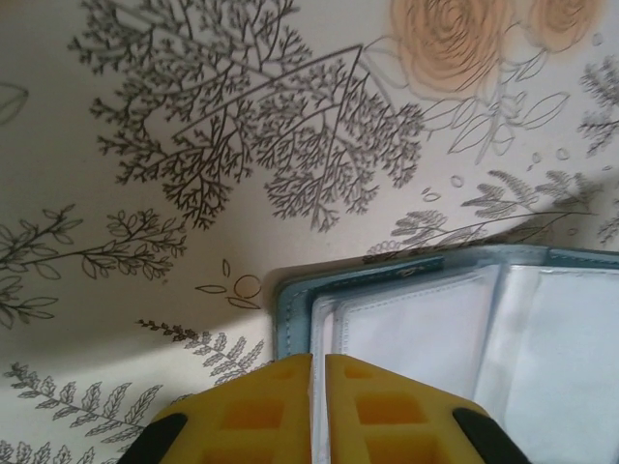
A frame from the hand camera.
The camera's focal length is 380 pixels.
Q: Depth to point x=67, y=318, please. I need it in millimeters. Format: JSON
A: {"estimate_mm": 87}
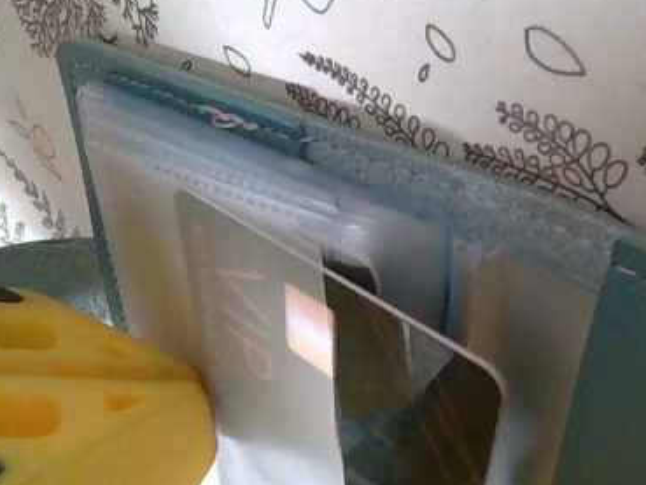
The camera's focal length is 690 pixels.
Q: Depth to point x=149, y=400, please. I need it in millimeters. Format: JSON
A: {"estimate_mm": 107}
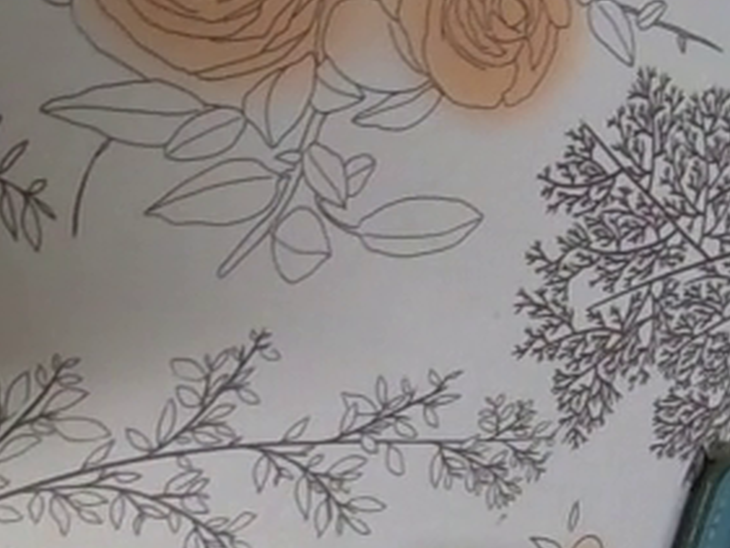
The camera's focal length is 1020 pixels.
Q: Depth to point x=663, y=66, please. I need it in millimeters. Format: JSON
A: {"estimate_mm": 163}
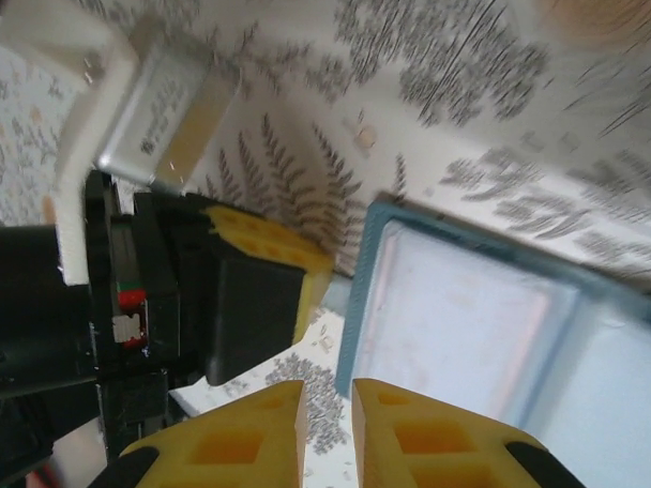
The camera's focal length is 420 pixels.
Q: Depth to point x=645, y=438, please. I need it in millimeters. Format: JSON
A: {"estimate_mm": 129}
